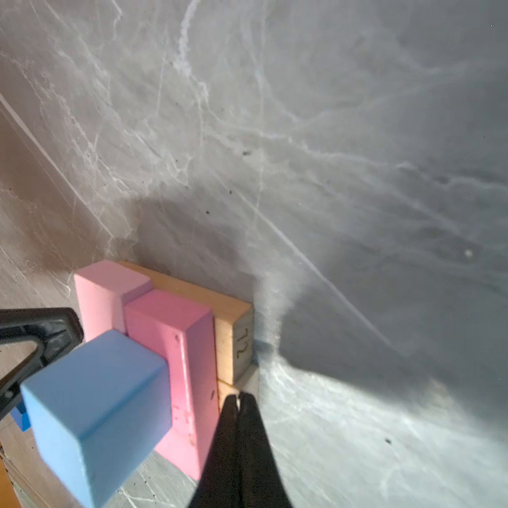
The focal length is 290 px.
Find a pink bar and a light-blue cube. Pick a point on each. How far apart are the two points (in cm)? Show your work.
Pink bar: at (109, 284), depth ≈ 10.6 cm
Light-blue cube: at (98, 399), depth ≈ 8.1 cm
Offset in the image plane ≈ 2.9 cm
Depth offset = 10.6 - 8.1 = 2.5 cm
Total distance = sqrt(offset in the image plane^2 + depth offset^2) = sqrt(2.9^2 + 2.5^2) = 3.8 cm
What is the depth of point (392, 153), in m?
0.069
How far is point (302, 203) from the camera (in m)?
0.085
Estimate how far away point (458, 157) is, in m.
0.063
